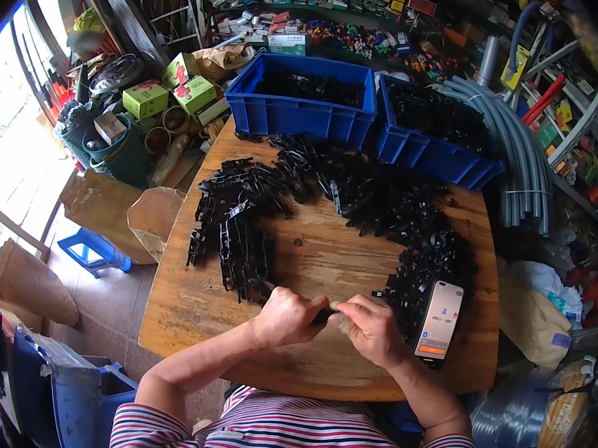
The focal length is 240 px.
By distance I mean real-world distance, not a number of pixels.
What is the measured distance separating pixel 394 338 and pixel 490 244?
424 millimetres

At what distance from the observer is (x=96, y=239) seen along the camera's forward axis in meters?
0.89

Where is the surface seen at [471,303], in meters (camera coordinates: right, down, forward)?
(0.369, 0.165, 0.384)

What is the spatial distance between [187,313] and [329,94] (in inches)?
23.85

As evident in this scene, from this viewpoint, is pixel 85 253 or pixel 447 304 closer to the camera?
pixel 447 304

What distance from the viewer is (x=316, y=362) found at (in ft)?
1.11

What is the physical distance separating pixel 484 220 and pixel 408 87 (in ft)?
1.31

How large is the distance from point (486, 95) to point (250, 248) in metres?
0.99

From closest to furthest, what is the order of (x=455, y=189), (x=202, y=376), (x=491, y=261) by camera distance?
(x=202, y=376) → (x=491, y=261) → (x=455, y=189)

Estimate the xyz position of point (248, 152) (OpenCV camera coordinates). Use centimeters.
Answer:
(-12.1, -17.2, 53.7)

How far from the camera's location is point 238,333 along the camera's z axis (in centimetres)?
29.3

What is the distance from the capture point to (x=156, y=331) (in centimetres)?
33.7

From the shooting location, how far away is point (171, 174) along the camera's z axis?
3.821ft

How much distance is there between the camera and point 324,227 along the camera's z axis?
1.483 feet

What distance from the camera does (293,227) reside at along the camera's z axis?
1.472 feet

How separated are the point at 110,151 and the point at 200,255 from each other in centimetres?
96.0

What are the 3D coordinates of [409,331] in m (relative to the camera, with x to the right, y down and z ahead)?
(0.195, 0.187, 0.352)

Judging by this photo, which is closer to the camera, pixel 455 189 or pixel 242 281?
pixel 242 281

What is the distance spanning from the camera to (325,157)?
1.653 ft

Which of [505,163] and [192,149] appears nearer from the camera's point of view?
[505,163]

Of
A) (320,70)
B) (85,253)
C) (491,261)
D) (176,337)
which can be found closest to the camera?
(176,337)

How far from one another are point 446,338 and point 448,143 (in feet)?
1.30

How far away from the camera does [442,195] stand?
50.4 cm
